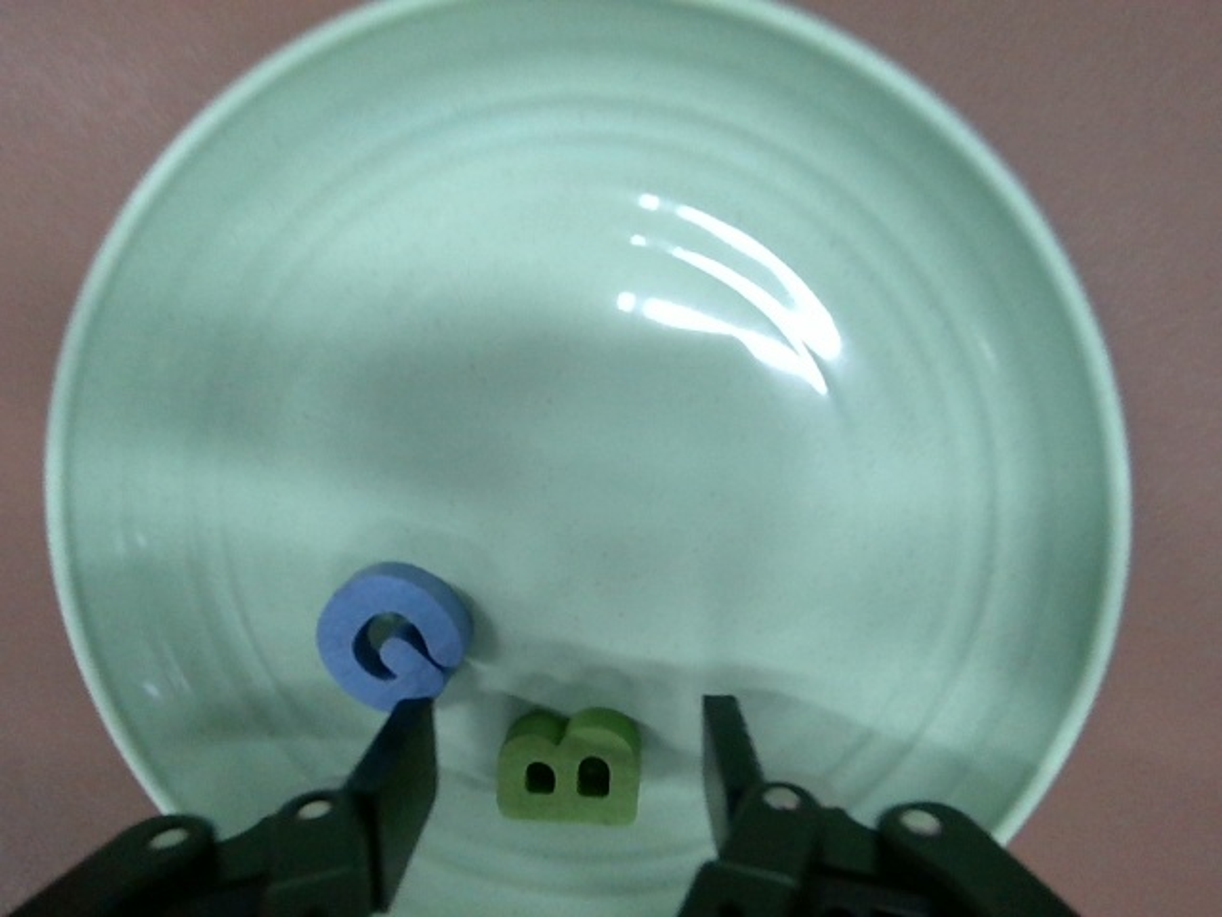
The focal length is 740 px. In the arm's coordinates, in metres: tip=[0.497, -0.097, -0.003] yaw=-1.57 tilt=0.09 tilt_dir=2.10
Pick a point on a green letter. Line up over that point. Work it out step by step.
Green letter: pixel (568, 765)
Where the gripper would land: (566, 730)
Gap right in the picture ≈ 0.001 m
Gap up in the picture ≈ -0.002 m
Picture right, in the arm's axes = (cos(yaw), sin(yaw)) = (cos(-1.57), sin(-1.57)) = (0.001, -1.000)
Picture up, in the arm's axes = (-sin(yaw), cos(yaw)) = (1.000, 0.001)
Move = gap right · picture right + gap up · picture up = 0.001 · (0.001, -1.000) + (-0.002) · (1.000, 0.001) = (-0.002, -0.001) m
Goal = tip + move = (0.497, -0.097) + (-0.002, -0.001) = (0.495, -0.098) m
Length of the move = √((-0.002)² + (-0.001)²) = 0.002 m
Lined up to begin with (within 0.02 m)? 0.002 < 0.02, so yes
